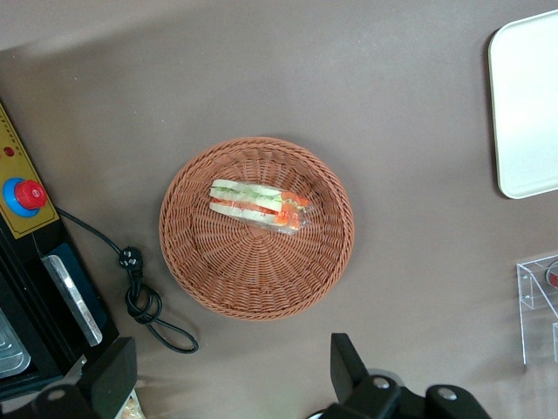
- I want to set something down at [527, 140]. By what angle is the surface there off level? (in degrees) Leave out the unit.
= 1
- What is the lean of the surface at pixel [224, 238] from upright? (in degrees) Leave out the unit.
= 88
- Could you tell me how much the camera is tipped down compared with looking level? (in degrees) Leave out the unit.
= 75
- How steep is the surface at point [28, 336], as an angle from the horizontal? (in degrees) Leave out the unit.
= 2
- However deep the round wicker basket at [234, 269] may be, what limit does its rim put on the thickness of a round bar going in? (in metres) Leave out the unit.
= 0.272
